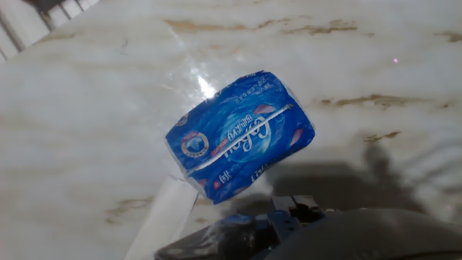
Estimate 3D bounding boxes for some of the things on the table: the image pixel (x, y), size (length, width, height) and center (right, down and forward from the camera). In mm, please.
blue tissue pack: [227, 141], [141, 105, 48], [8, 6, 369] mm

